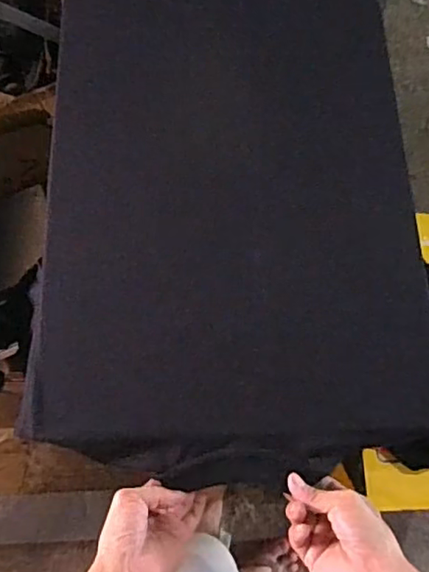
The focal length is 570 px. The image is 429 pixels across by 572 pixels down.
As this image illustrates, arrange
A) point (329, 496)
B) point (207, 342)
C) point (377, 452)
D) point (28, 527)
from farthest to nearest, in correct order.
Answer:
point (28, 527) → point (377, 452) → point (207, 342) → point (329, 496)

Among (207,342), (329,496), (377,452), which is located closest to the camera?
(329,496)

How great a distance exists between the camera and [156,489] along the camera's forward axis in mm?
570

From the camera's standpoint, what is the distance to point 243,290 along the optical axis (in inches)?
23.96

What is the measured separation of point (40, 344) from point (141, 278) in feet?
0.41

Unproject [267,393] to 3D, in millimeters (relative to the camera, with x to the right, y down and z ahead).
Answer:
(55, 108, 589)

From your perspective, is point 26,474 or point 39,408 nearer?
point 39,408

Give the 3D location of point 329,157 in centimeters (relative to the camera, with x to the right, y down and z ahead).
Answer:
(13.5, -15.2, 65.8)

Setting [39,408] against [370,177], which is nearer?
[39,408]

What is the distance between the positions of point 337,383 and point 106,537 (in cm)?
26.5

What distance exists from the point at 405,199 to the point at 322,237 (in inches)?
4.06

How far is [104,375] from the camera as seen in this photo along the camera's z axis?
592mm

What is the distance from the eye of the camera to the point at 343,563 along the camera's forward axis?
0.52 metres

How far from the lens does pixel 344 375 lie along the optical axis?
0.59 meters

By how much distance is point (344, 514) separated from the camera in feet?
1.73

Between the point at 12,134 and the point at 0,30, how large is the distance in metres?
0.55

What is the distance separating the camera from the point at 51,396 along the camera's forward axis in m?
0.58

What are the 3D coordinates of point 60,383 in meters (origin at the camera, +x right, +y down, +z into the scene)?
(-0.156, 0.098, 0.583)

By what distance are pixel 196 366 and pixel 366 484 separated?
0.53m

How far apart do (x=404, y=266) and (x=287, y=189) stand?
15.3cm

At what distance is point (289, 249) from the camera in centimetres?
62.3

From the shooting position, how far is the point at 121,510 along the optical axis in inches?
21.32

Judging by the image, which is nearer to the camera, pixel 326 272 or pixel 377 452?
pixel 326 272
